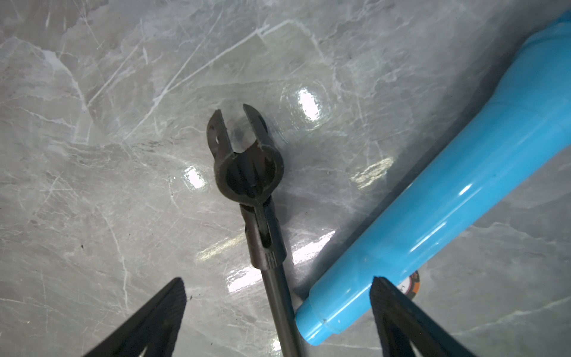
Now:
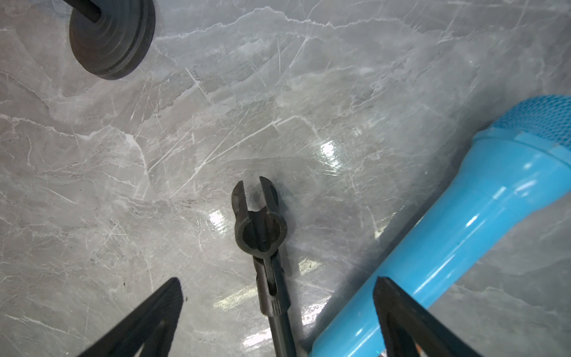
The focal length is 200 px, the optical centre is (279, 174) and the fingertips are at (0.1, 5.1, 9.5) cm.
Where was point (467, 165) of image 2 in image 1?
[511, 81]
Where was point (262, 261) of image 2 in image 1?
[252, 209]
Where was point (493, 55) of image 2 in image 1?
out of view
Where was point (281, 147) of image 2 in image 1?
[270, 67]
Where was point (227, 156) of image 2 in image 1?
[196, 81]
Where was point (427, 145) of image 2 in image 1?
[456, 61]
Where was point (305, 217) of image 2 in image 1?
[301, 157]
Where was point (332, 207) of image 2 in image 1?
[334, 144]
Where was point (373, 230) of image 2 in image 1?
[381, 169]
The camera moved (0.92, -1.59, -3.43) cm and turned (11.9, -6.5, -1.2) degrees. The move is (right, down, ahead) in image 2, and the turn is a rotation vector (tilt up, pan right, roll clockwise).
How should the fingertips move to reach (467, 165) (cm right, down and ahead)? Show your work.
Match in image 1: (511, 81)
Lens distortion: small
Without the rotation = (511, 81) rotated by (-11.9, 6.5, 1.2) degrees = (552, 123)
Disparity in x = 552 - 467 = 85 px
Pixels from centre = 552 - 279 = 273 px
Depth = (focal length * move right - pixels from centre * move ahead) / disparity = (200 * 0.92 - 273 * (-3.43)) / 85 = (184 - (-936.39)) / 85 = 1120.39 / 85 = 13.2 cm
Right of the camera = (x - centre x) * depth / focal length = (467 - 279) * 13.2 / 200 = 12.4 cm
Down from the camera = (y - centre y) * depth / focal length = (165 - 174) * 13.2 / 200 = -0.6 cm
Offset = (right, down, depth) - fingertips = (12.4, -0.6, 13.2) - (0.1, 5.1, 9.5) = (12.3, -5.7, 3.7) cm
Between the fingers? no
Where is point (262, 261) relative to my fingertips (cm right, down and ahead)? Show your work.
Match in image 1: (252, 209)
Lens distortion: small
Without the rotation = (252, 209) rotated by (-11.9, 6.5, 1.2) degrees = (273, 253)
Disparity in x = 273 - 262 = 11 px
Pixels from centre = 273 - 279 = -6 px
Depth = (focal length * move right - pixels from centre * move ahead) / disparity = (200 * 0.92 - (-6) * (-3.43)) / 11 = (184 - 20.58) / 11 = 163.42 / 11 = 14.9 cm
Right of the camera: about -1.3 cm
Down from the camera: about 6.0 cm
Offset = (right, down, depth) - fingertips = (-1.3, 6.0, 14.9) - (0.1, 5.1, 9.5) = (-1.4, 0.9, 5.4) cm
Between the fingers? no
